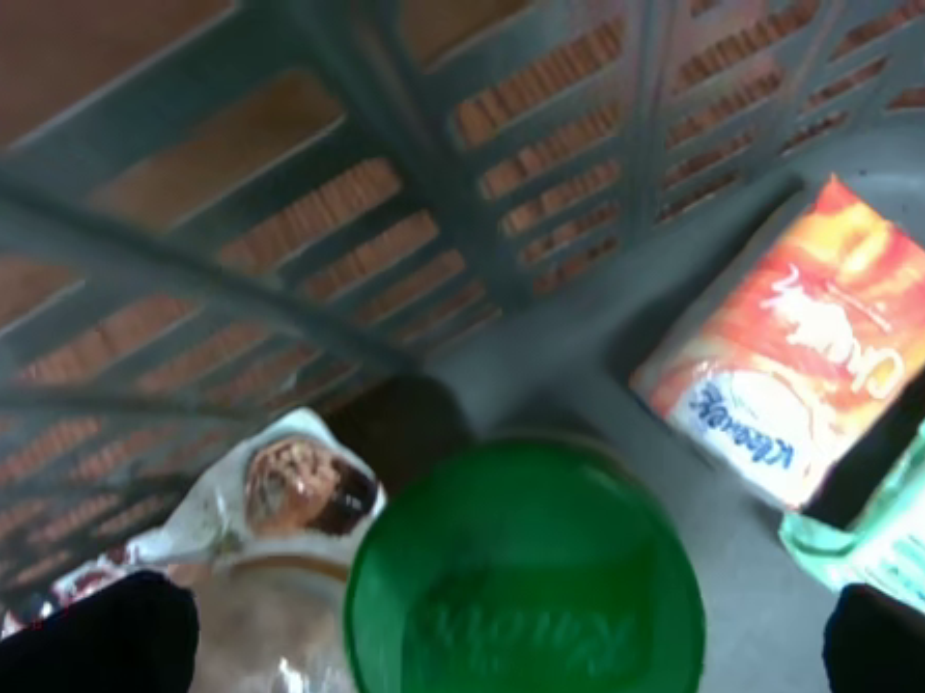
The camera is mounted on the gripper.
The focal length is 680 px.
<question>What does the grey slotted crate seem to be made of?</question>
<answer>The crate seems to be made of plastic.</answer>
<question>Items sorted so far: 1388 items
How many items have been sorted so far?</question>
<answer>So far, 1388 items have been sorted.</answer>
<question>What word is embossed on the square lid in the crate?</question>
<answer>The lid is round rather than square, and the word on it is Knorr.</answer>
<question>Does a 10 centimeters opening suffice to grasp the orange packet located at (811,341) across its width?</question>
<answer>Yep</answer>
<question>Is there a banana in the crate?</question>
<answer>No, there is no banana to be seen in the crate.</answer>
